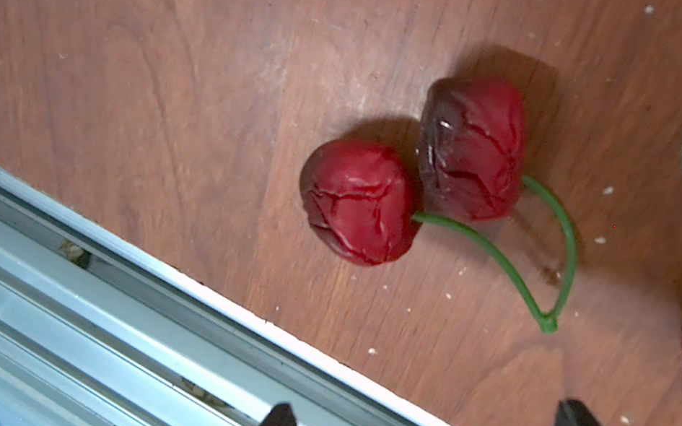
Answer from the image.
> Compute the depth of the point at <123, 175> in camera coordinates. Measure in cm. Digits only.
18
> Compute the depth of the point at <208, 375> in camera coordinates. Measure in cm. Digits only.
21
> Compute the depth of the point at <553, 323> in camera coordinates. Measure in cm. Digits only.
13
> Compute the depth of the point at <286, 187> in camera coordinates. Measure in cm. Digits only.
15
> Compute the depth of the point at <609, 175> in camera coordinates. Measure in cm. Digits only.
11
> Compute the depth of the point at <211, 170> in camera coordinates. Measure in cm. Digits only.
16
